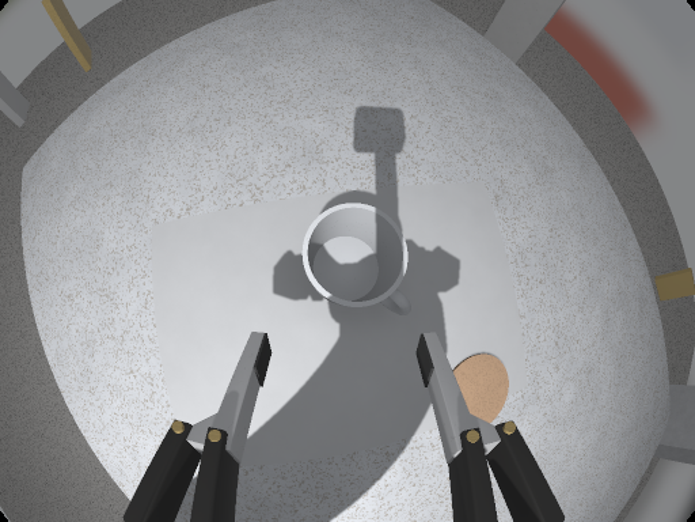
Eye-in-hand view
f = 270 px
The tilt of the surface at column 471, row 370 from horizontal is 0 deg.
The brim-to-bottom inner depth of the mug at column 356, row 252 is 6.6 cm.
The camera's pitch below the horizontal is 76 deg.
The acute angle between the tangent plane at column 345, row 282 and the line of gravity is 90 deg.
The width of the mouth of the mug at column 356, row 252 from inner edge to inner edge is 7.6 cm.
